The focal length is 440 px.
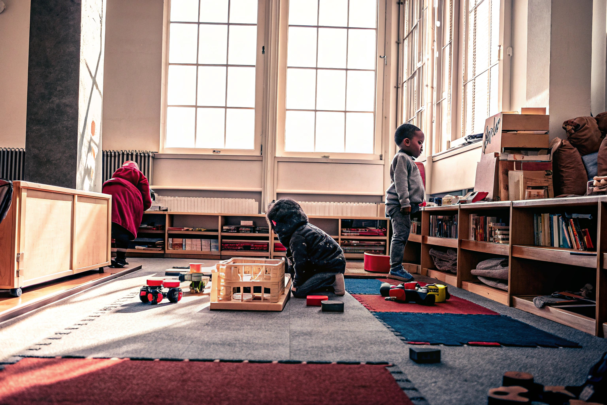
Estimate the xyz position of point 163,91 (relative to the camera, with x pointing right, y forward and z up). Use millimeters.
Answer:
(-1998, 6297, 1571)

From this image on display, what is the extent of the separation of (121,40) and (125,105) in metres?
0.93

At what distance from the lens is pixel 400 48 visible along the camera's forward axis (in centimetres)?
641

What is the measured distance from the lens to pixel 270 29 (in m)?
6.26

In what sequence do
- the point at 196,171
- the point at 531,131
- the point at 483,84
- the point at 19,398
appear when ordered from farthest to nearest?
the point at 196,171
the point at 483,84
the point at 531,131
the point at 19,398

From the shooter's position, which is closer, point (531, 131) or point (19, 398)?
point (19, 398)

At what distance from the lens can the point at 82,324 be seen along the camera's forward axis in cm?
204

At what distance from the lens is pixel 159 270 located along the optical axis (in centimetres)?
424

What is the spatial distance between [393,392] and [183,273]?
2692 mm

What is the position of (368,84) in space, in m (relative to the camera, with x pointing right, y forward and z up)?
(0.96, 6.48, 1.72)

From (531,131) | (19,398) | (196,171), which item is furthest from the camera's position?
(196,171)

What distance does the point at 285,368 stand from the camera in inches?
56.8

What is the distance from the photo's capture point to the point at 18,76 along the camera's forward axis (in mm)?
6363

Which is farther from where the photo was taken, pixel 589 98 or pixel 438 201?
pixel 438 201

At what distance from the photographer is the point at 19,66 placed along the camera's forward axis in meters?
6.38

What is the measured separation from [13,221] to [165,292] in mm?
935

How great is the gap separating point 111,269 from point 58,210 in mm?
1193

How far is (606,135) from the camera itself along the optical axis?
9.71 feet

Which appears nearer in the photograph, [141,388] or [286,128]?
[141,388]

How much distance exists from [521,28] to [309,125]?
3.35 m

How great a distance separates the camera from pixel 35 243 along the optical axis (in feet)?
8.81

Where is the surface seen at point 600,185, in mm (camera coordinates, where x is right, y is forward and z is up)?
(1513, 2258, 86)

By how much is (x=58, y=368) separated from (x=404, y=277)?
274 cm
